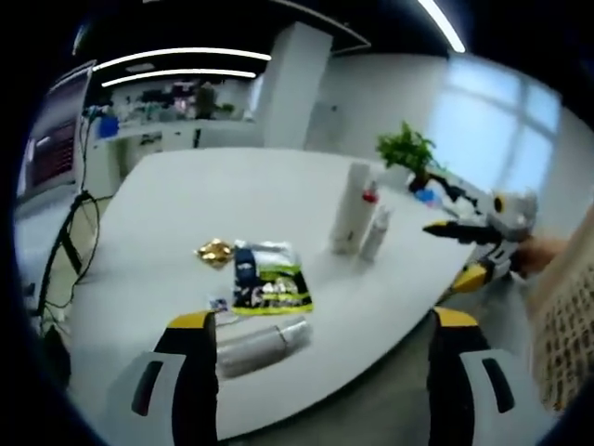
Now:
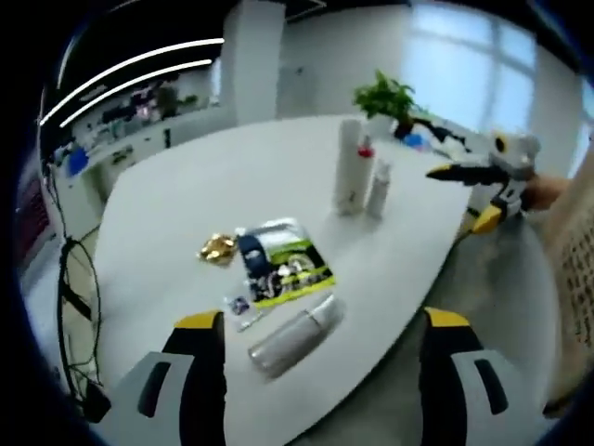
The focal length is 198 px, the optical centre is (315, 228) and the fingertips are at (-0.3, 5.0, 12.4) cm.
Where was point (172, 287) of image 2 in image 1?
[164, 272]
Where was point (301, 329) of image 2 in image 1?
[268, 341]
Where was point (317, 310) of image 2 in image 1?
[288, 330]
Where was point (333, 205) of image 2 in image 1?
[330, 242]
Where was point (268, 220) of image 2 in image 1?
[267, 240]
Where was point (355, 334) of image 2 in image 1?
[318, 361]
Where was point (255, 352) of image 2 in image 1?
[221, 348]
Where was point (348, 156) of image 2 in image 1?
[352, 198]
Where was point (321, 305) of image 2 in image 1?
[292, 326]
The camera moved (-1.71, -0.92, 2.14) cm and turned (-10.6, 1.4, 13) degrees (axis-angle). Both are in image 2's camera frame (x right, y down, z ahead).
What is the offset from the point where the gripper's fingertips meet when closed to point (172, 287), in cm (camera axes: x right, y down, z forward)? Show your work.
In image 1: (164, 272)
Lens distortion: too large to triangulate
Estimated depth: about 23.2 cm
Right of the camera: about -21.9 cm
Down from the camera: about 9.0 cm
Offset = (right, down, depth) - fingertips = (-21.9, 9.0, 23.2) - (-0.3, 5.0, 12.4) = (-21.6, 4.0, 10.8) cm
Between the fingers? no
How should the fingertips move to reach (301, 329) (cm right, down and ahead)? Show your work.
In image 1: (268, 341)
Lens distortion: too large to triangulate
Estimated depth: about 19.0 cm
Right of the camera: about -1.6 cm
Down from the camera: about 10.6 cm
Offset = (right, down, depth) - fingertips = (-1.6, 10.6, 19.0) - (-0.3, 5.0, 12.4) = (-1.3, 5.6, 6.6) cm
Between the fingers? no
